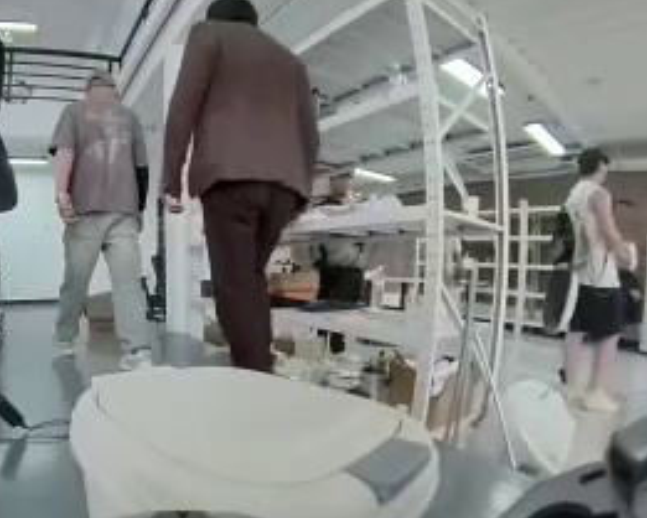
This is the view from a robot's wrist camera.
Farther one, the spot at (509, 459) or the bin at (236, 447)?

the spot at (509, 459)

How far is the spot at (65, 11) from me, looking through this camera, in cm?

~521.3cm

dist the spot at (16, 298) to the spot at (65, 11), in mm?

~5347mm

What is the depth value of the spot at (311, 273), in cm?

~248.0cm

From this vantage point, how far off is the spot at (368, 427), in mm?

~261mm

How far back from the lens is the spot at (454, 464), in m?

~1.018m

